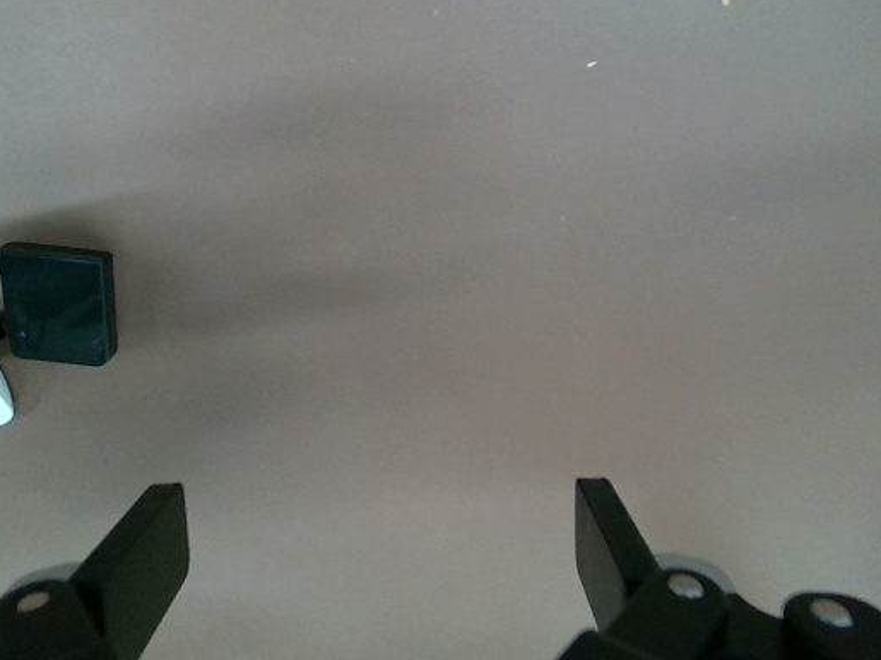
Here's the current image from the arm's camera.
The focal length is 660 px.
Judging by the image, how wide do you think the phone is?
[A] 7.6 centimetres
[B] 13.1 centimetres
[A] 7.6 centimetres
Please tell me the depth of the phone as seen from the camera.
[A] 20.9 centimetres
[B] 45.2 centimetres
[B] 45.2 centimetres
